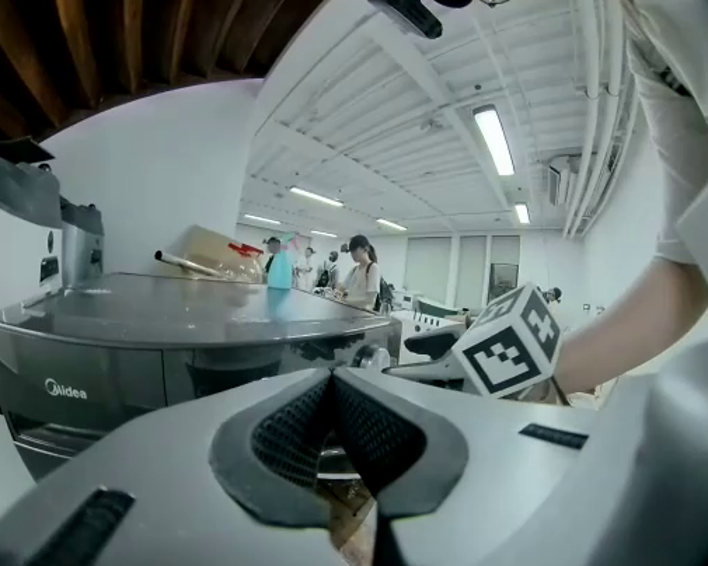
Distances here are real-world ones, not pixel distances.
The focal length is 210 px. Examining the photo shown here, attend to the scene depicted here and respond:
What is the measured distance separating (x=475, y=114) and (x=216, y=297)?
2.010 m

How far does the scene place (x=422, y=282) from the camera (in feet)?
15.483

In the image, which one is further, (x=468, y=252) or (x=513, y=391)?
(x=468, y=252)

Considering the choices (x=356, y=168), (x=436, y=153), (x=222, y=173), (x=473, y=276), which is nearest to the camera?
(x=222, y=173)

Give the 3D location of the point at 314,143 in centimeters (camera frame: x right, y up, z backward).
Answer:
(-49.3, 184.8, -242.0)

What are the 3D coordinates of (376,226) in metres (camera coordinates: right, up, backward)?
(0.526, 1.298, -4.739)

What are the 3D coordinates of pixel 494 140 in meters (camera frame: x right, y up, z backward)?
(1.296, 1.241, -1.498)

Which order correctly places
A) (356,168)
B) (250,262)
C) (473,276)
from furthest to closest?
(473,276), (356,168), (250,262)

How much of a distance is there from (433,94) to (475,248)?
371.7 centimetres

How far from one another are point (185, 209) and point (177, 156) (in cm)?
39.5

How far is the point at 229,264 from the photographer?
89.9 centimetres

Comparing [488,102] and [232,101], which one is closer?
[232,101]

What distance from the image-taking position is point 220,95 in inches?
42.87

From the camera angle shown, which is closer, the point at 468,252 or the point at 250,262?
the point at 250,262

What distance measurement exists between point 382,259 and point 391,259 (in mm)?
231

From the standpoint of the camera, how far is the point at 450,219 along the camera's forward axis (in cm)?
435.3

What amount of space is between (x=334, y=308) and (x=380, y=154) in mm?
2942

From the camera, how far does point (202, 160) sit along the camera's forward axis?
3.866 feet

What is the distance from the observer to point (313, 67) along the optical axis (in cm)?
105.5

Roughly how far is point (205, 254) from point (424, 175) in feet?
10.908

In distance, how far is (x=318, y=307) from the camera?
44.4 centimetres

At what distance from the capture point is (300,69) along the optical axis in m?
1.064

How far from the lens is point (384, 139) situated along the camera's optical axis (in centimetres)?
228.4
